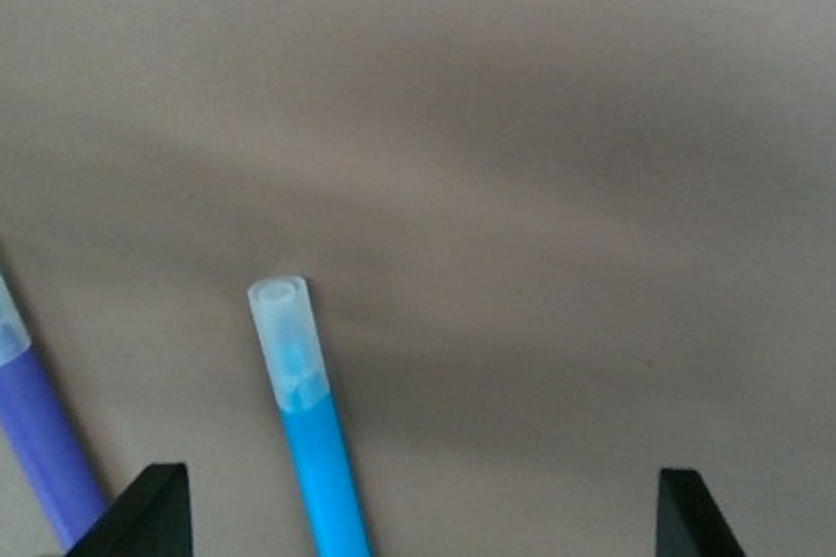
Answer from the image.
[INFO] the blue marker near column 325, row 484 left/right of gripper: left
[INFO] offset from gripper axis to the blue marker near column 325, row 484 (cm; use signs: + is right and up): [-3.5, -3.1]
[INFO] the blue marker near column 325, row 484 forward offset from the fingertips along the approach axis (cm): 6.5
